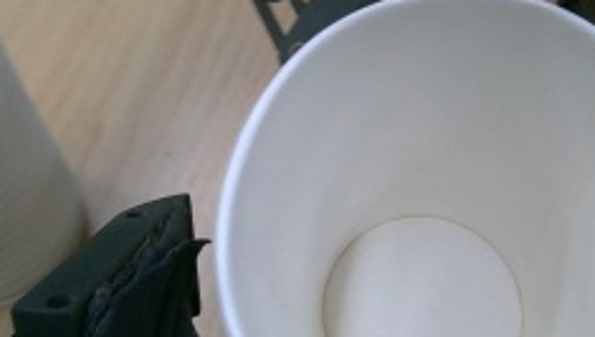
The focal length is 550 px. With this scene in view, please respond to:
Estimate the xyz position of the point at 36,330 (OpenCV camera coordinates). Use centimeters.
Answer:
(-3.0, 1.9, 6.6)

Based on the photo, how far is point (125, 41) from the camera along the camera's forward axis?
0.289m

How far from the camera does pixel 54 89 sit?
27.1 centimetres

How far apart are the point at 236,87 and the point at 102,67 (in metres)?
0.064

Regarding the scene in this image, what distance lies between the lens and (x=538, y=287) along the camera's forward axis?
0.317 feet

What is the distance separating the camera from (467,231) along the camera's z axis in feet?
0.376

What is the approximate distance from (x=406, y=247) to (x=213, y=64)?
7.56 inches

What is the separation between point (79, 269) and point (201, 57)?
0.737 ft

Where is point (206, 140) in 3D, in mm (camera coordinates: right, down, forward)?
(-41, -12, 262)

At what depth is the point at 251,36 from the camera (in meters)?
0.298

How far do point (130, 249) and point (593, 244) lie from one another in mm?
70

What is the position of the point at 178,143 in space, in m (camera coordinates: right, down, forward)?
(-0.053, -0.011, 0.260)

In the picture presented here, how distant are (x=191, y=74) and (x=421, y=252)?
0.193 meters

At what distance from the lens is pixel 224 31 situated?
0.299 m

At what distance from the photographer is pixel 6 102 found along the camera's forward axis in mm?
168

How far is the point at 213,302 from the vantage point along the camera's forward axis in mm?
223

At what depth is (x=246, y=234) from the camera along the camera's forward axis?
81 millimetres

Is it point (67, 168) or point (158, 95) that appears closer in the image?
point (67, 168)
